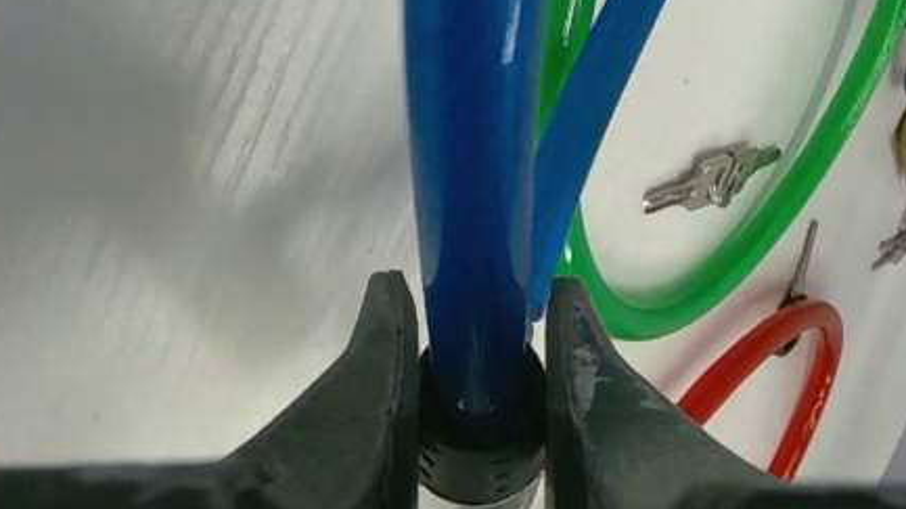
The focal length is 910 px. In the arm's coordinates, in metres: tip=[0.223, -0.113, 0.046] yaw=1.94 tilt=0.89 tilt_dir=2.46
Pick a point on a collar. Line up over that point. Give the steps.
Collar: pixel (482, 409)
Where the gripper would land: (336, 205)
Error right in the picture ≈ -0.028 m, after correcting for the viewing angle (in raw pixels, the point is right of the landing spot)
Error up in the picture ≈ 0.009 m, after correcting for the viewing angle (in raw pixels, the point is below the landing spot)
Picture right, in the arm's axes = (cos(yaw), sin(yaw)) = (cos(1.94), sin(1.94)) = (-0.361, 0.933)
Picture up, in the arm's axes = (-sin(yaw), cos(yaw)) = (-0.933, -0.361)
Move = error right · picture right + error up · picture up = -0.028 · (-0.361, 0.933) + 0.009 · (-0.933, -0.361) = (0.002, -0.029) m
Target = tip + move = (0.223, -0.113) + (0.002, -0.029) = (0.225, -0.142) m
Length of the move = √(0.002² + (-0.029)²) = 0.029 m
Lined up before moving (within 0.02 m)? 0.029 ≥ 0.02, so no
